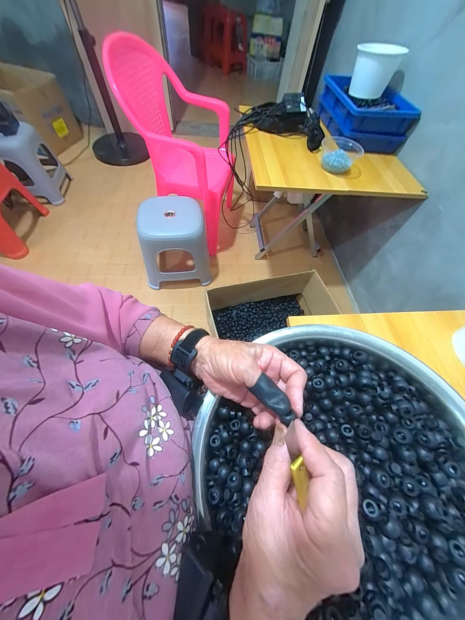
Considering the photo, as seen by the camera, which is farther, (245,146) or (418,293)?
(245,146)

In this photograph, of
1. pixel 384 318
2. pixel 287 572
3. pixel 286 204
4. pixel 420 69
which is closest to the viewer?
pixel 287 572

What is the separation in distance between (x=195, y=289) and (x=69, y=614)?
37.47 inches

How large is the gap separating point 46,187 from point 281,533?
179.1 centimetres

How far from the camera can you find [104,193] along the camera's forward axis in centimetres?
144.6

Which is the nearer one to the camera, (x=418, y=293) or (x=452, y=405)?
(x=452, y=405)

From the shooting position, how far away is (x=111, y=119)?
1.549m

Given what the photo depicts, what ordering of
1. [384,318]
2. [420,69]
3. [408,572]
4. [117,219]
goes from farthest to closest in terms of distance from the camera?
[117,219] > [420,69] > [384,318] > [408,572]

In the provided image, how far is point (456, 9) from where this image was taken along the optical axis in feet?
1.938

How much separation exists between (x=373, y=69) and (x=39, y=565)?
52.89 inches

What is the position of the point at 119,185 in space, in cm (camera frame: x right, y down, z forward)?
(-81.6, -89.7, 147.0)

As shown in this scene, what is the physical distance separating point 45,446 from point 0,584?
0.210 ft

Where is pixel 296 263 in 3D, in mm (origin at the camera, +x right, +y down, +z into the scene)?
(373, -268, 1187)

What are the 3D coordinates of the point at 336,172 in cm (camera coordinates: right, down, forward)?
(35.1, -46.5, 69.3)

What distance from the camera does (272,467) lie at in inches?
6.78

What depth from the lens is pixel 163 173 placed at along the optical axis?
3.050 ft

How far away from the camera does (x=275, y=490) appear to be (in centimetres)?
16.3

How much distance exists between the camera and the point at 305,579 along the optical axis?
0.130 meters

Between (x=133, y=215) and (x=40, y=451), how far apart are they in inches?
52.96

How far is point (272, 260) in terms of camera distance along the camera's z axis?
1.181m

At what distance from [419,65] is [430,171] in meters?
0.371

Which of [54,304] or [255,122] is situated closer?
[54,304]

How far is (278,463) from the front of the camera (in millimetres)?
173
